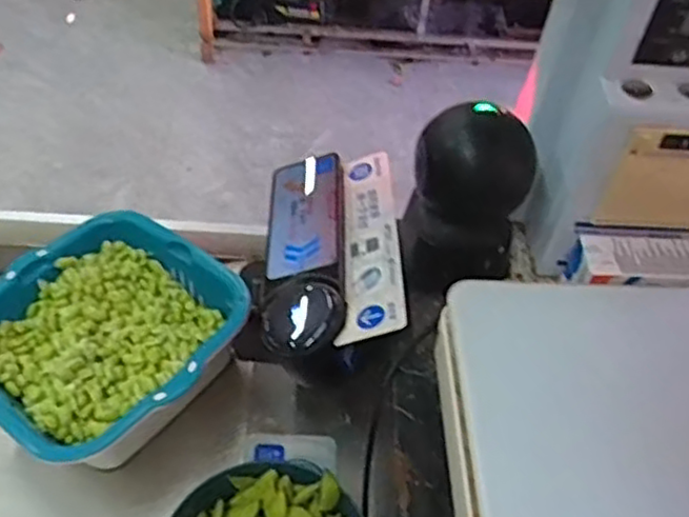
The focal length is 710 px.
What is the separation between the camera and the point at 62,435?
0.590m

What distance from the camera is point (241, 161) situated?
7.582ft

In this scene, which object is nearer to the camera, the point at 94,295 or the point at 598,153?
the point at 598,153

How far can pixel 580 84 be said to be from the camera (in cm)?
51.7

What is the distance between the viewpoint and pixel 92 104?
2.423 meters

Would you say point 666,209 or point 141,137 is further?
point 141,137

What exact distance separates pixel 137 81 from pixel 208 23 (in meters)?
0.326

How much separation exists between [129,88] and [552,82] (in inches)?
86.64

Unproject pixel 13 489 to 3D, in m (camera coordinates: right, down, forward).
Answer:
(-0.298, 0.207, 0.637)

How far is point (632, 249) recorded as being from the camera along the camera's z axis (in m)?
0.554

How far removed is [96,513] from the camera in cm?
61.2

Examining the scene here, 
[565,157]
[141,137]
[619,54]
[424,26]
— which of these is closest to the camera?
[619,54]

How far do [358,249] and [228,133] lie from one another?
1831mm

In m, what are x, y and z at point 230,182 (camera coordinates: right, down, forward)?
(-0.357, -0.238, 2.225)

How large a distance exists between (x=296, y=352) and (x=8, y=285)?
0.963 feet

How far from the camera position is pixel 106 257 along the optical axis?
72.5 centimetres

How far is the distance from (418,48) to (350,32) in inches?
10.86

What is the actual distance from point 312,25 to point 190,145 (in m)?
0.803

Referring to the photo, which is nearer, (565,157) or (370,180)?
(565,157)

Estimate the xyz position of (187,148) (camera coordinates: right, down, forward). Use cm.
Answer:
(-51.0, -35.6, 230.8)

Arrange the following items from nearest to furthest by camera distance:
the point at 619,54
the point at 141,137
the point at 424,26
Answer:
1. the point at 619,54
2. the point at 141,137
3. the point at 424,26

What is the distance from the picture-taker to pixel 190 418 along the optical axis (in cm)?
67.3

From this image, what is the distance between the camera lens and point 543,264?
62.3cm
